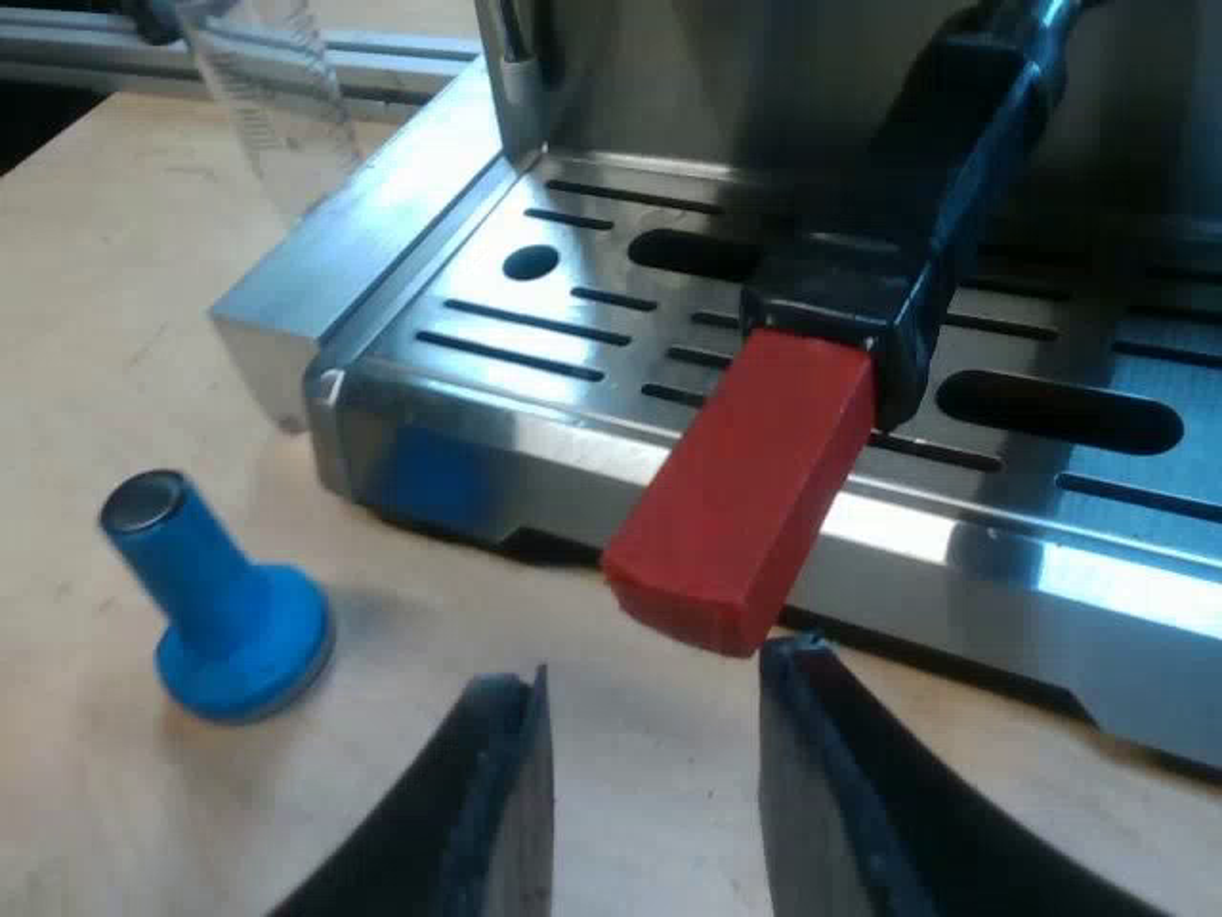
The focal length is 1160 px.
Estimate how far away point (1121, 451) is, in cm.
28.0
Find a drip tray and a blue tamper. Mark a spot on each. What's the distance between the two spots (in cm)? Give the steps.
Drip tray: pixel (573, 323), depth ≈ 34.2 cm
Blue tamper: pixel (210, 602), depth ≈ 32.0 cm
Difference in the image plane ≈ 12.6 cm
Depth difference = 34.2 - 32.0 = 2.2 cm
Distance = √(difference in the image plane² + depth difference²) = √(12.6² + 2.2²) = 12.8 cm
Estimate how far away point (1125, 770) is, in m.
0.276
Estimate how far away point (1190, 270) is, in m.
0.306
